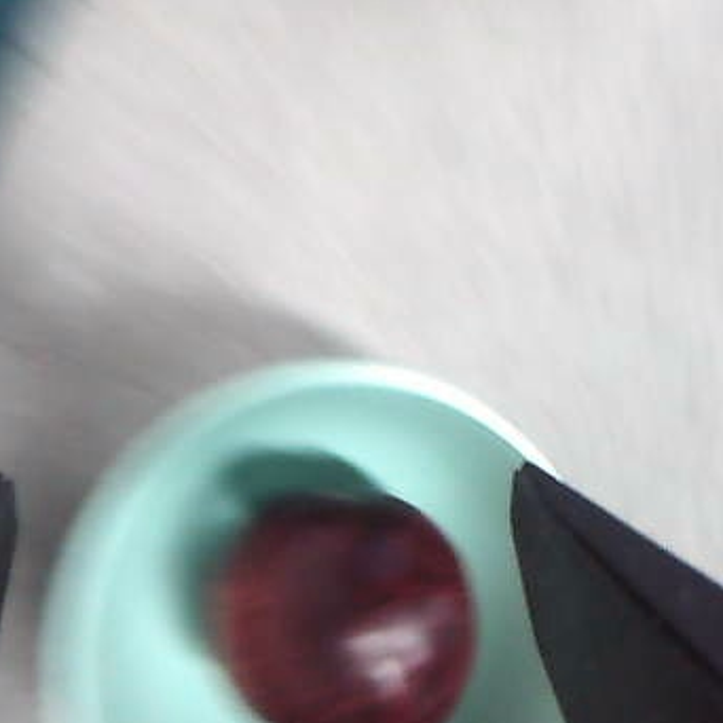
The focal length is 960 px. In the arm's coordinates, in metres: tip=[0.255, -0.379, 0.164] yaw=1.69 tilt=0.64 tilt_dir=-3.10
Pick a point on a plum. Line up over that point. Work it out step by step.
Plum: pixel (345, 624)
Spot straight below the gripper: (243, 521)
Error right in the image ≈ 0.021 m
Error up in the image ≈ -0.022 m
Image right, in the arm's axes = (cos(yaw), sin(yaw)) = (cos(1.69), sin(1.69)) = (-0.119, 0.993)
Image up, in the arm's axes = (-sin(yaw), cos(yaw)) = (-0.993, -0.119)
Move = error right × image right + error up × image up = 0.021 × (-0.119, 0.993) + (-0.022) × (-0.993, -0.119) = (0.019, 0.023) m
New position = tip + move = (0.255, -0.379) + (0.019, 0.023) = (0.274, -0.356) m
Length of the move = √(0.019² + 0.023²) = 0.030 m
Lined up before moving (within 0.02 m)? 0.030 ≥ 0.02, so no
